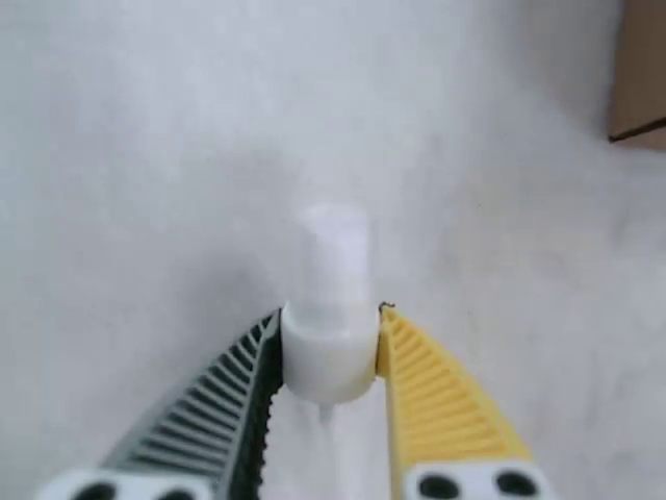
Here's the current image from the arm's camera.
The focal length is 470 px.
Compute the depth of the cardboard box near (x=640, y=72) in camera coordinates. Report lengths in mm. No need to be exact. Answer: 131 millimetres.
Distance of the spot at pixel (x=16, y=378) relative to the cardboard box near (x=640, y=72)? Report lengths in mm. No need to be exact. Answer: 200 millimetres.
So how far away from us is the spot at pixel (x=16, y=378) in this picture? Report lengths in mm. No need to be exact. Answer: 141 millimetres.
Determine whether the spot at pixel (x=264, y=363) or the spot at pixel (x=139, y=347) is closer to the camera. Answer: The spot at pixel (x=264, y=363).
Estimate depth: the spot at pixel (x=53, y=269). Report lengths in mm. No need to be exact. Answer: 139 millimetres.
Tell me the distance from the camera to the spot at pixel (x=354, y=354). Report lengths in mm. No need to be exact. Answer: 111 millimetres.
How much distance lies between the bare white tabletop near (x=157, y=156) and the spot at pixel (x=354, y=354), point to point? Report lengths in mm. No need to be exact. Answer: 82 millimetres.
